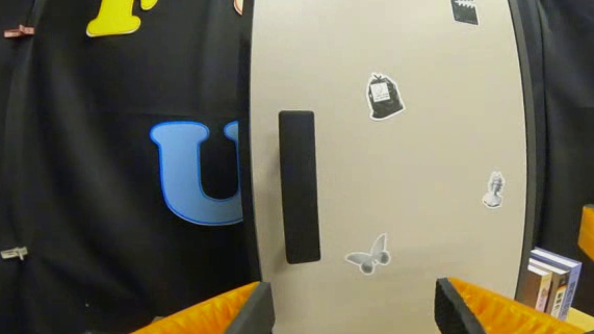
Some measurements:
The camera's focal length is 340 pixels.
Input: Would you say the surface at (88, 86) sits under 1.8 meters away from the camera? Answer yes or no.
Output: yes
Input: What is the depth value of the surface at (515, 161)?
Output: about 0.378 meters
Input: I want to know how far the surface at (118, 309) is from the camera.
Output: about 0.869 meters
Input: How much distance separates the camera from the surface at (588, 73)?
Output: about 0.917 meters
Input: I need the actual distance from the surface at (588, 73) to the surface at (118, 309), not the on-screen one.
Output: about 1.996 meters
Input: Tell me the distance between the camera and the surface at (218, 57).
Output: about 0.877 meters
